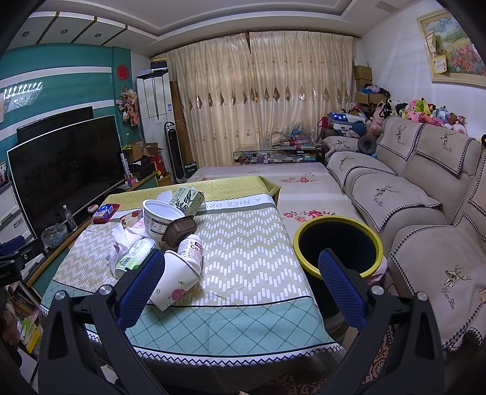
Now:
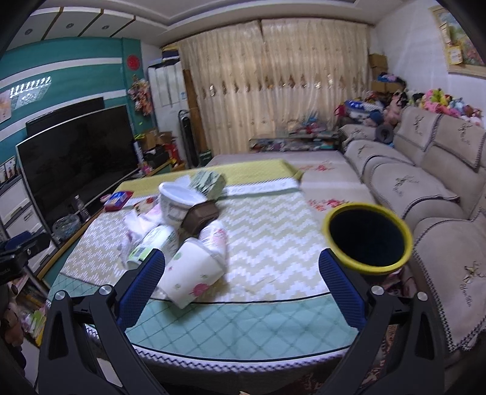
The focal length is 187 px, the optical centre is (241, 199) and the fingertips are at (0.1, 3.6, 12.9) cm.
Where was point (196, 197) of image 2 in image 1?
[176, 213]
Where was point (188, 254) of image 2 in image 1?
[167, 264]
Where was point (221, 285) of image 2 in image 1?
[196, 291]
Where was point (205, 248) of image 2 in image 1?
[182, 258]
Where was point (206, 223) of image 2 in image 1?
[184, 236]
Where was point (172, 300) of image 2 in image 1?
[154, 304]
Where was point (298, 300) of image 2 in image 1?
[264, 305]
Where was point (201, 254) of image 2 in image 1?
[180, 264]
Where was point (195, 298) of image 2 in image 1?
[174, 302]
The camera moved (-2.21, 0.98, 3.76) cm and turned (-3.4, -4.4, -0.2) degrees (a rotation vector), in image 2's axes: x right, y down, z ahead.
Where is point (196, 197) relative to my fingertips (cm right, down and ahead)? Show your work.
Same point in image 1: (176, 213)
Lens distortion: small
With the camera's turn undone = (176, 213) rotated by (3.4, 4.4, 0.2) degrees = (192, 201)
Shift in x = 192 - 196 = -4 px, too small to triangulate
Depth ~ 34.0 cm
Right of the camera = (x - centre x) * depth / focal length = (196 - 241) * 34.0 / 187 = -8.2 cm
Down from the camera = (y - centre y) * depth / focal length = (197 - 199) * 34.0 / 187 = -0.4 cm
Offset = (right, down, depth) - fingertips = (-8.2, -0.4, 34.0) - (0.1, 3.6, 12.9) = (-8.3, -4.0, 21.1) cm
Between the fingers? no
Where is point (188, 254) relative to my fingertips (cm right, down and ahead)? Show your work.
Same point in image 1: (167, 264)
Lens distortion: too large to triangulate
Depth ~ 23.4 cm
Right of the camera ~ -7.0 cm
Down from the camera ~ 7.3 cm
Offset = (right, down, depth) - fingertips = (-7.0, 7.3, 23.4) - (0.1, 3.6, 12.9) = (-7.1, 3.7, 10.5) cm
Between the fingers? no
